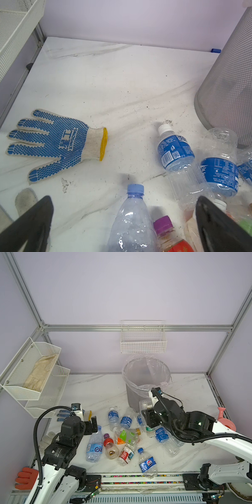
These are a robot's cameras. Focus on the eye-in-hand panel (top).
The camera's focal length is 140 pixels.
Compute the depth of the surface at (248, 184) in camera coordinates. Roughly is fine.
32 centimetres

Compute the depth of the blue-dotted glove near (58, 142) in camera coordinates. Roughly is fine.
32 centimetres

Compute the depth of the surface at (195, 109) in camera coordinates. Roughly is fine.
40 centimetres

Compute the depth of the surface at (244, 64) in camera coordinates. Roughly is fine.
25 centimetres

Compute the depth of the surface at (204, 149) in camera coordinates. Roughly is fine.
32 centimetres

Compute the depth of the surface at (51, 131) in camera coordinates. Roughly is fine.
34 centimetres

